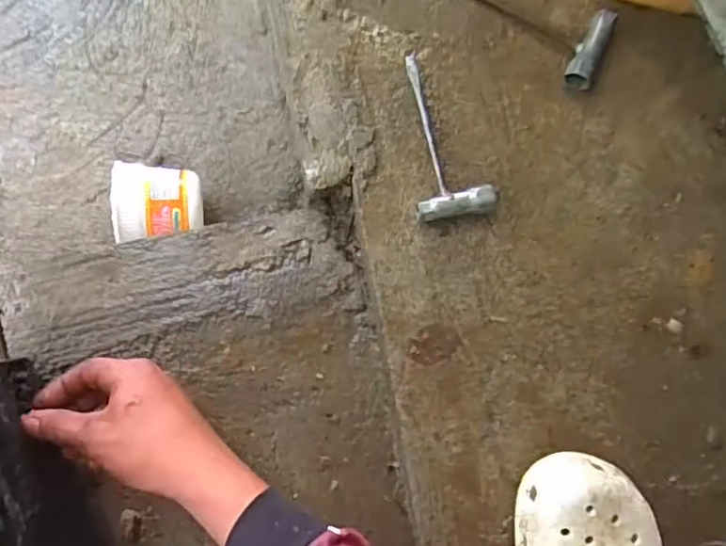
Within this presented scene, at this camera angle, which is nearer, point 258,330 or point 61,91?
point 258,330

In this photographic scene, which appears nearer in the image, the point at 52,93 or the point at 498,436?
the point at 498,436

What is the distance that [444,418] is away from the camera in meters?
0.483

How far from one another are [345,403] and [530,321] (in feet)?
0.563

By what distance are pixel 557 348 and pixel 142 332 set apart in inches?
13.76

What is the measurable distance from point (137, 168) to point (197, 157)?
97 millimetres

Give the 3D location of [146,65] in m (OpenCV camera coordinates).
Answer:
(-0.241, -0.231, 0.660)

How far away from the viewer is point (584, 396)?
1.634ft

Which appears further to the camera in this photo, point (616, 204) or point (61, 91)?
point (61, 91)

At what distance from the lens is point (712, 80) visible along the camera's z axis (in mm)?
535

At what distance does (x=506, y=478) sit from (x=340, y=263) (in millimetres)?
226

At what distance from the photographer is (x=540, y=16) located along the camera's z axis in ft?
1.709

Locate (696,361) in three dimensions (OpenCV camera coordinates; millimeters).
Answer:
(288, 77, 512)

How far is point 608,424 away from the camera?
0.501 m

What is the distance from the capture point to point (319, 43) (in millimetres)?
489

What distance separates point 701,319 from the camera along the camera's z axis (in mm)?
523

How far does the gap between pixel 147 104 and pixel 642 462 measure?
610 mm

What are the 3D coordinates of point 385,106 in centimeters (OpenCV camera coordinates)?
(1.8, -13.8, 49.4)

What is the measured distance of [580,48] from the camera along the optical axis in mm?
508

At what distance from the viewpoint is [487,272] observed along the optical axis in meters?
0.493

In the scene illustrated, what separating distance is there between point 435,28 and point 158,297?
1.080 feet
